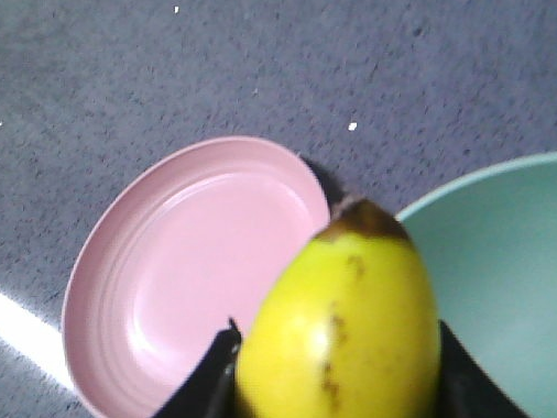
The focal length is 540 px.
How far away does the spot at pixel (548, 43) sit from the point where this was shot? Answer: The camera is 345 millimeters from the spot at pixel (548, 43).
what is distance of the spot at pixel (1, 145) to the camera Answer: It's roughly 591 millimeters from the lens.
Say whether the spot at pixel (28, 289) sits closer to the lens than the spot at pixel (174, 4) does. Answer yes or no. Answer: Yes
